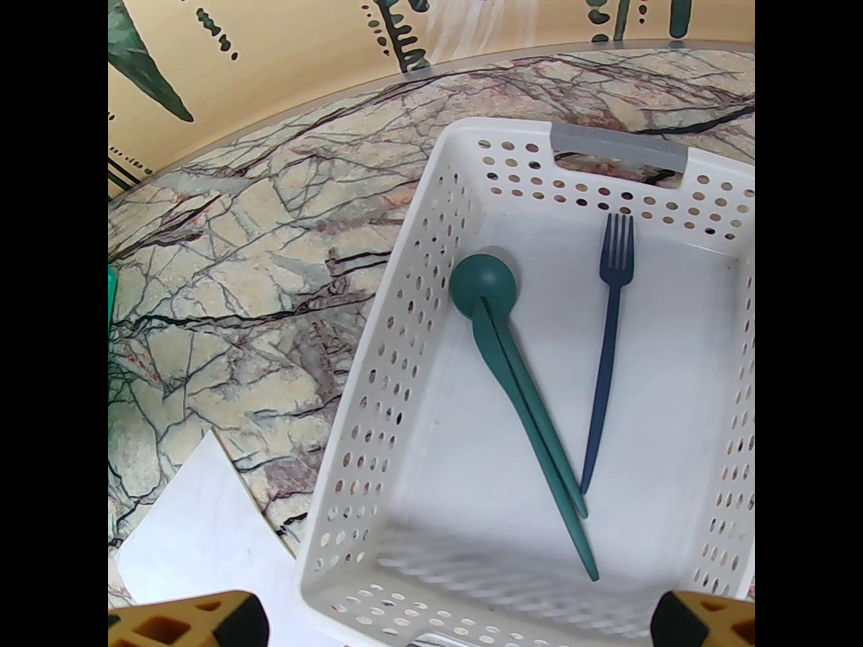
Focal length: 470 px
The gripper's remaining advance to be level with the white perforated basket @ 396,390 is 17.4cm.
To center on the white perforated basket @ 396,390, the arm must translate left.
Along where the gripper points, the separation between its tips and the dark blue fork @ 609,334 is 19.8cm.
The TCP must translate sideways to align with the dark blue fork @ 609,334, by 8.6cm right.
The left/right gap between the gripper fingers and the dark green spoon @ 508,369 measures 2.4cm right.
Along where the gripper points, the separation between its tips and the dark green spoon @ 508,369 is 19.5cm.
